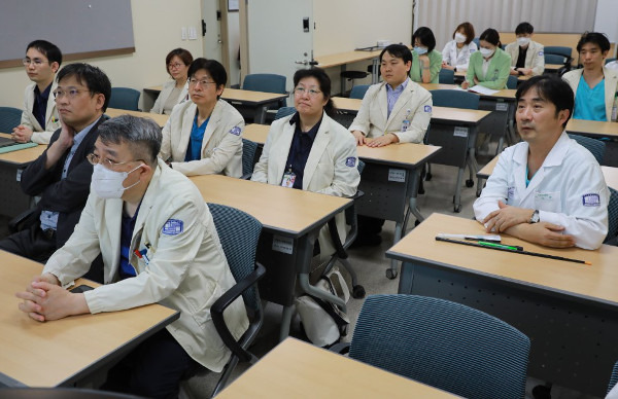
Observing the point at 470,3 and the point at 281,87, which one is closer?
the point at 281,87

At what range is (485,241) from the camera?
216cm

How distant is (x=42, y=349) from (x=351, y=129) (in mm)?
3004

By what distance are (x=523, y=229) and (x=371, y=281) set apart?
1.42m

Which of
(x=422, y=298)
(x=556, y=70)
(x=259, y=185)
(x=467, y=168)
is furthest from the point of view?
(x=556, y=70)

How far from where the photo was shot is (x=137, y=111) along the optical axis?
16.8 ft

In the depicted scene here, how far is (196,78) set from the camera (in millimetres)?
3264

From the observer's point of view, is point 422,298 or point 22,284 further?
point 22,284

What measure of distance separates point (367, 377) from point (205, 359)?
74 centimetres

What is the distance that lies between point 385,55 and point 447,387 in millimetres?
3014

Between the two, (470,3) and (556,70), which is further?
(470,3)

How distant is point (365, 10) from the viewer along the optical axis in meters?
9.39

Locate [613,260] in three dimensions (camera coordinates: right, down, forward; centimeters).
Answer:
(115, 23, 202)

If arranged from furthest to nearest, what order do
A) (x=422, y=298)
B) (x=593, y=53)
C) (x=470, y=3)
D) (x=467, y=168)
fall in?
(x=470, y=3)
(x=467, y=168)
(x=593, y=53)
(x=422, y=298)

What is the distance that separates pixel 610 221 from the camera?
8.25 feet

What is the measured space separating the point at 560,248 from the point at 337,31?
7.16m

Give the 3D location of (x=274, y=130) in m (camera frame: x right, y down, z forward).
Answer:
(-0.21, -0.42, 3.22)

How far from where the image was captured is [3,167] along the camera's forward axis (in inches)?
141

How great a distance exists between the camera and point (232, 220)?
7.13 ft

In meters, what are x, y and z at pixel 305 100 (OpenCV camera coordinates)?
(-0.02, -0.56, 3.02)

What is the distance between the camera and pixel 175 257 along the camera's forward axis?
182 centimetres

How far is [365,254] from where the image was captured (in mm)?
3842

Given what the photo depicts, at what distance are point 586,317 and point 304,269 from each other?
116 cm
